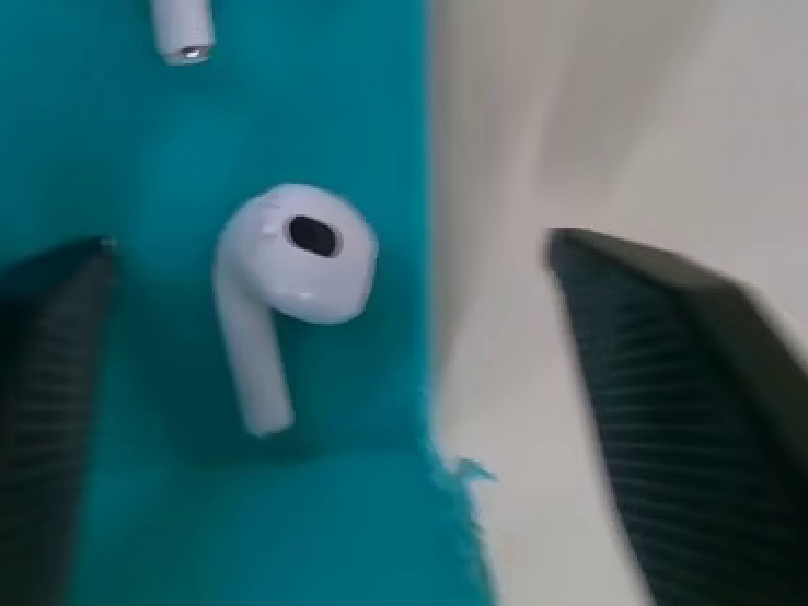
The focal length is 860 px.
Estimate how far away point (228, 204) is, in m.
0.112
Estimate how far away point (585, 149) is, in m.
0.118
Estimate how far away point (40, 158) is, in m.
0.109
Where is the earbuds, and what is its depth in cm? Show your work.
Pixel: (290, 265)
Edge pixels: (230, 368), (339, 197)
Apparent span = sqrt((339 - 230)^2 + (368 - 197)^2) = 203 px
Physical span ≈ 2.7 cm
Distance = focal length * physical span / apparent span = 860 * 2.7 / 203 = 11.4 cm
